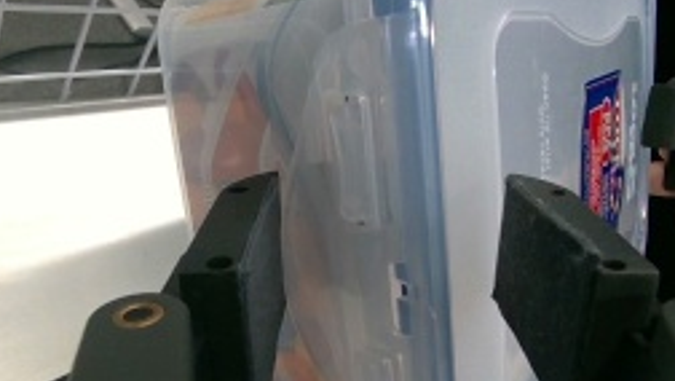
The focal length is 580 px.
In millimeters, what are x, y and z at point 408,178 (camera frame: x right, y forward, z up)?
(13, 103, 2)

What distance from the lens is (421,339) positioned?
0.11 m

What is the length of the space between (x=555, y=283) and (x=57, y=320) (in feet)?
0.40

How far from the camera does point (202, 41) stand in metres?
0.16

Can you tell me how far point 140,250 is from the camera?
17.5 centimetres

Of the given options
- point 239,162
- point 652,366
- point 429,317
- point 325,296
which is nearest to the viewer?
point 652,366

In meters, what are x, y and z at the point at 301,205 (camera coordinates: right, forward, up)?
(-0.008, 0.131, -0.003)

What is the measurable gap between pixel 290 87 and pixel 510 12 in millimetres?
67

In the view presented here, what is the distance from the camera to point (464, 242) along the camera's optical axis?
130mm

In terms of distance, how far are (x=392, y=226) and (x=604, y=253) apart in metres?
0.04

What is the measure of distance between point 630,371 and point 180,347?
2.38 inches

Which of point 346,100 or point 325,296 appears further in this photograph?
point 325,296

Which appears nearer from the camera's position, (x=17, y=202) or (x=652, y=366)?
(x=652, y=366)

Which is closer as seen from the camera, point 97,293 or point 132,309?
point 132,309

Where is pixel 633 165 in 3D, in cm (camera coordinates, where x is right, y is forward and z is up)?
(13.0, 25.1, 1.1)

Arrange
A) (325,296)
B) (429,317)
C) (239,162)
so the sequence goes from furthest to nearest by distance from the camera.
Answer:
(239,162), (325,296), (429,317)

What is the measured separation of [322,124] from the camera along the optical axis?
0.384 feet

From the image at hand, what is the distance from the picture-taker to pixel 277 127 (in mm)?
135

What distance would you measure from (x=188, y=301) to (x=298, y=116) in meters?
0.06

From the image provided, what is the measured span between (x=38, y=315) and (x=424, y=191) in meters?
0.10

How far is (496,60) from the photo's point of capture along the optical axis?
0.15 metres

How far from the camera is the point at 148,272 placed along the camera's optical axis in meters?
0.17

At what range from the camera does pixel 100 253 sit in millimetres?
167
